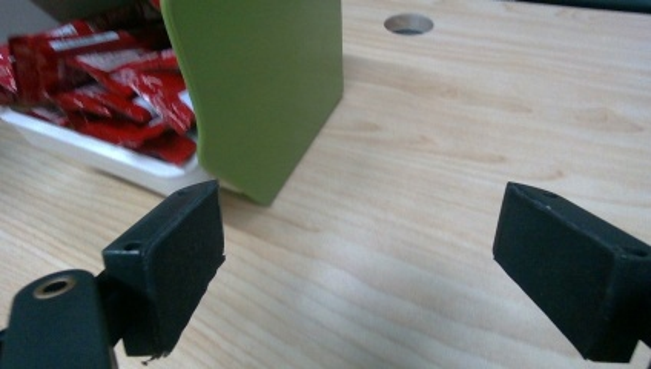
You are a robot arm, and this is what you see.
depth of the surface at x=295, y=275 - 17 centimeters.
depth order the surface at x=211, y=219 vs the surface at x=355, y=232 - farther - The surface at x=355, y=232.
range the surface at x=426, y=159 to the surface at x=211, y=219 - 17 centimeters.
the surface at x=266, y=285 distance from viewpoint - 17 centimeters.
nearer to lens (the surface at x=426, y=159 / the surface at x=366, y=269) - The surface at x=366, y=269.
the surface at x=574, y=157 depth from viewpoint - 21 centimeters.
